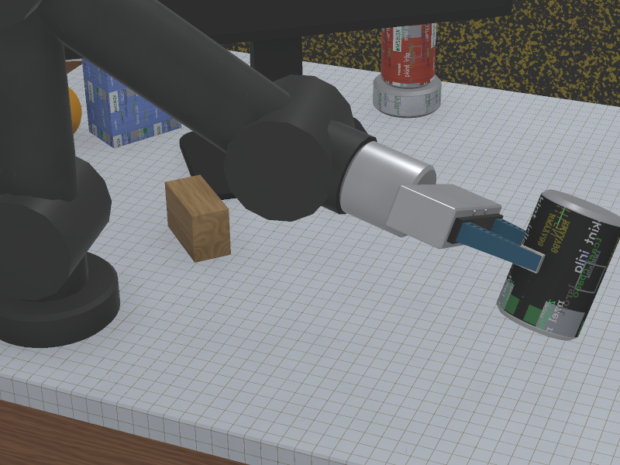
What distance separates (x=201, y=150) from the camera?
1.56 metres

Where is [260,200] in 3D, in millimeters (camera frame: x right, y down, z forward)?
(-44, -29, 1203)

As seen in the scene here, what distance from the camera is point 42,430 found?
2392mm

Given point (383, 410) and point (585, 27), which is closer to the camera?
point (383, 410)

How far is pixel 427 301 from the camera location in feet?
4.22

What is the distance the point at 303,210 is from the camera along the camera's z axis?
1199mm

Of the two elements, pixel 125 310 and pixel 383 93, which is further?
pixel 383 93

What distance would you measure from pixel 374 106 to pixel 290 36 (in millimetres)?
224

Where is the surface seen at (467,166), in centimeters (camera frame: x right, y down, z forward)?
(18.0, -7.6, 154.0)

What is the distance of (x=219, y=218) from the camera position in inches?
52.91

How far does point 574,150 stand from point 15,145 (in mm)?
699

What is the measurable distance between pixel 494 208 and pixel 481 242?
0.11 meters

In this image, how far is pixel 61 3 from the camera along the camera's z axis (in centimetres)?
109.7

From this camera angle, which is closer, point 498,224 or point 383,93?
point 498,224

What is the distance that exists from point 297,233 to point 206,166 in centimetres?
17.6

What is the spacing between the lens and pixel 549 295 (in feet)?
3.63

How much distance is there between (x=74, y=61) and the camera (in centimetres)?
393.5
